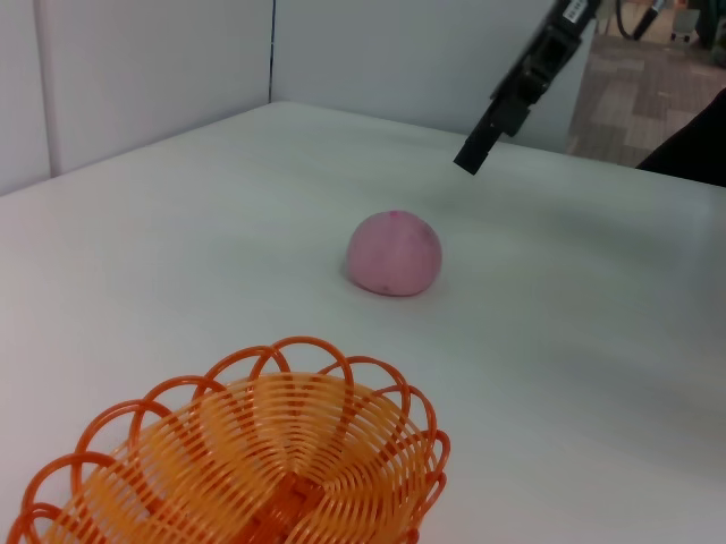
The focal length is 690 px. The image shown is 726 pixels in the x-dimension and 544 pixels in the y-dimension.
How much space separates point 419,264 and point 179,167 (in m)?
0.282

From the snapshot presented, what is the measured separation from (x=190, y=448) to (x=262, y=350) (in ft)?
0.186

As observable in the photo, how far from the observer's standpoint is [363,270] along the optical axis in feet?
1.413

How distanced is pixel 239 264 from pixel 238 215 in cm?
8.2

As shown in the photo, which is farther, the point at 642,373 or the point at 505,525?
the point at 642,373

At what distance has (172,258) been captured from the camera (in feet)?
1.486

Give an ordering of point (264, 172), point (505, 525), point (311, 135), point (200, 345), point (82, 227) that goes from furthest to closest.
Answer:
point (311, 135)
point (264, 172)
point (82, 227)
point (200, 345)
point (505, 525)

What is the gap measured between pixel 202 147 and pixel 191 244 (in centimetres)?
21.2

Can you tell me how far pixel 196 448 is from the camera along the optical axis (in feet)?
0.883

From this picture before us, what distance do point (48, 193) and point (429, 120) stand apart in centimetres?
44.1

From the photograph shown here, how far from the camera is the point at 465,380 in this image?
0.363 m

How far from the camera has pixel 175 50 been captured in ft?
2.161

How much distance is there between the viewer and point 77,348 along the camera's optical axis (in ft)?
1.172

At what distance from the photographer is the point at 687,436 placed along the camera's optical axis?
13.33 inches

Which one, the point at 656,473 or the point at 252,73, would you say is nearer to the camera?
the point at 656,473

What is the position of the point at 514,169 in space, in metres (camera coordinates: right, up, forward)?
(0.159, 0.105, 0.691)

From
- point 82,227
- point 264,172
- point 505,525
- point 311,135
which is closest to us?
point 505,525

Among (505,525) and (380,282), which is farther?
(380,282)

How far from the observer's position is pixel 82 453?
0.234 metres

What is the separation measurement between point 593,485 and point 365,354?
0.131 m

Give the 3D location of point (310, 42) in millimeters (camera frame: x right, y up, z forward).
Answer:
(-53, 273, 814)

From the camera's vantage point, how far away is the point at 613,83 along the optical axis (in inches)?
126.81

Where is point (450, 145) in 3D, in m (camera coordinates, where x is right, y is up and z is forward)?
(0.103, 0.139, 0.744)
